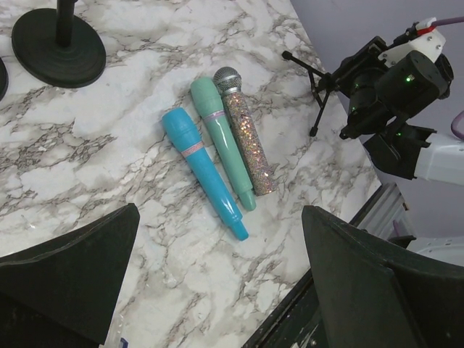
Prompt: What's the approach-axis offset to the glitter microphone at pixel (228,80) from the fingertips? Tell me briefly.
Response: The glitter microphone at pixel (228,80): 35.4 centimetres.

Prompt: In the approach direction, what's the distance between the fingertips and the turquoise microphone at pixel (183,132)? Tell me briefly.
Response: Roughly 23.9 centimetres ahead of the tips.

Prompt: How much does the wrist need to advance for the fingertips to be even with the teal microphone at pixel (205,94)? Tell me briefly.
Response: Looks like 31.5 centimetres.

